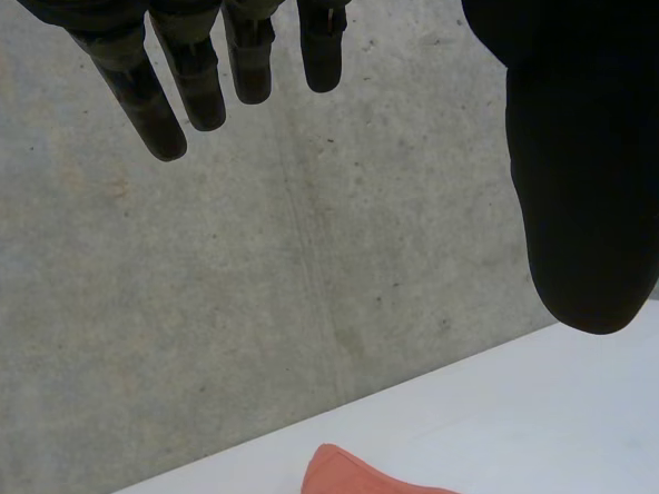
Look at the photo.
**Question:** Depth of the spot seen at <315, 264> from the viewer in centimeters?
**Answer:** 70.3 cm

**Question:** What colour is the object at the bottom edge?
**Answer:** Coral or orange-pink

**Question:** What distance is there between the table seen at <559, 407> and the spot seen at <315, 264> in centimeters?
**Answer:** 39.7 cm

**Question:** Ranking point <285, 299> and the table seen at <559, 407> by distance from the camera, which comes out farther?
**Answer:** point <285, 299>

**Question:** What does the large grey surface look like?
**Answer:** Bare, speckled concrete

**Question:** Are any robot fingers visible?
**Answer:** Yes, dark robot fingers are visible at the top.

